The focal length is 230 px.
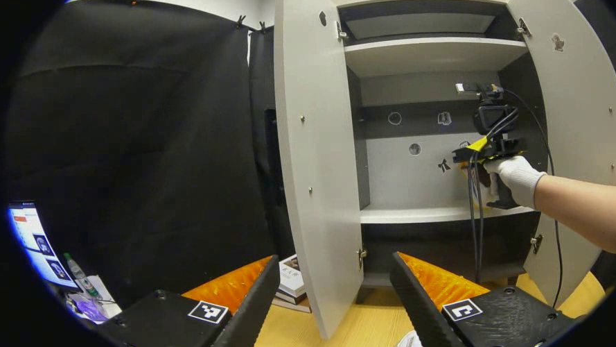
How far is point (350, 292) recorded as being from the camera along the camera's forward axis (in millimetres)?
427

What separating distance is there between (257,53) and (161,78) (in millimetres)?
575

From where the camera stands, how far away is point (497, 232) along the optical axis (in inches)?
20.10

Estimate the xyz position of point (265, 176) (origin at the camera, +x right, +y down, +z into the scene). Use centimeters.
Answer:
(-21.9, 1.9, 111.1)

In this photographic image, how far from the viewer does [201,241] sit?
87.6cm

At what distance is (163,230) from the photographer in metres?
0.755

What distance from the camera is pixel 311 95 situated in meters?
0.306

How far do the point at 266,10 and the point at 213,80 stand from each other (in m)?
1.242

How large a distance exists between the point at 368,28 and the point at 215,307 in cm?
81.1

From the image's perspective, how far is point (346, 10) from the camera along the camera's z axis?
1.476 ft

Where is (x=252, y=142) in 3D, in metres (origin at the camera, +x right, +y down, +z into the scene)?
(-0.284, -0.173, 1.093)

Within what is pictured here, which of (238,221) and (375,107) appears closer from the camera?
(375,107)

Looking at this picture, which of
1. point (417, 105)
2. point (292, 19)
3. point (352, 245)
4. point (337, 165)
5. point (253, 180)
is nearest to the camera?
point (292, 19)

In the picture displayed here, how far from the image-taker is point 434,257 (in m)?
0.519

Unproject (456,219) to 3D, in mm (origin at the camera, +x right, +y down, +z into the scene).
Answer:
(319, 121, 397)

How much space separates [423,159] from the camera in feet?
2.156

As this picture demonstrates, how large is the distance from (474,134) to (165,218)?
1208 mm

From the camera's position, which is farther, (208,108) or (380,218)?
(208,108)

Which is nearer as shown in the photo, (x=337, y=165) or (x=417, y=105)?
(x=337, y=165)

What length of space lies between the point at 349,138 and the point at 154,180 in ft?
2.561

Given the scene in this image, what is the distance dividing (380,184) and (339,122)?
16.08 inches

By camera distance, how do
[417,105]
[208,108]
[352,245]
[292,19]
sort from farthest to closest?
[208,108], [417,105], [352,245], [292,19]

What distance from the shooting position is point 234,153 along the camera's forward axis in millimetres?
1007
